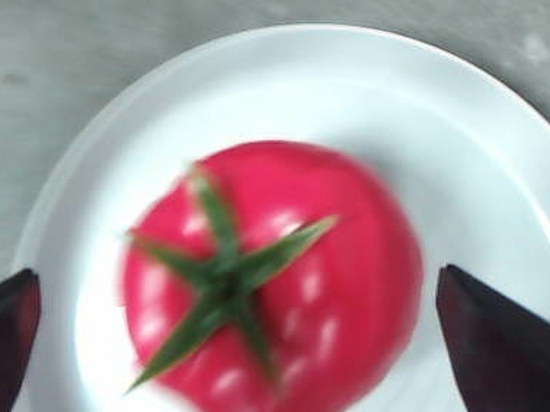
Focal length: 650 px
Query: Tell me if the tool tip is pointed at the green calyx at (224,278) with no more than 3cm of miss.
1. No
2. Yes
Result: 2. Yes
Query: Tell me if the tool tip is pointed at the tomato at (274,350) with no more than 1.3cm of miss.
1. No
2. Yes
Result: 1. No
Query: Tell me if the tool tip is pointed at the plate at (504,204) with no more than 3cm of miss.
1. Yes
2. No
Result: 2. No
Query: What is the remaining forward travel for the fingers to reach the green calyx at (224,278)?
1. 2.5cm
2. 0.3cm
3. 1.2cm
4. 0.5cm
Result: 1. 2.5cm
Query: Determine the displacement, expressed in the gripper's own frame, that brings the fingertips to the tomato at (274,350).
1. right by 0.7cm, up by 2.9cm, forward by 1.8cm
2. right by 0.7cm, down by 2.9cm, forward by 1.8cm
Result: 2. right by 0.7cm, down by 2.9cm, forward by 1.8cm
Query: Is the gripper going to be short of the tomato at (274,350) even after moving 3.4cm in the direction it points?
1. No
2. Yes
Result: 1. No
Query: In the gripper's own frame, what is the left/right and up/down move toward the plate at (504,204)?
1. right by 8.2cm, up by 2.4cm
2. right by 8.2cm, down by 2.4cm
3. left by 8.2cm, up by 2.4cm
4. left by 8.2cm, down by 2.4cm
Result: 2. right by 8.2cm, down by 2.4cm
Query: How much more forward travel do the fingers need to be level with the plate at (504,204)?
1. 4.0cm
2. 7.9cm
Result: 2. 7.9cm
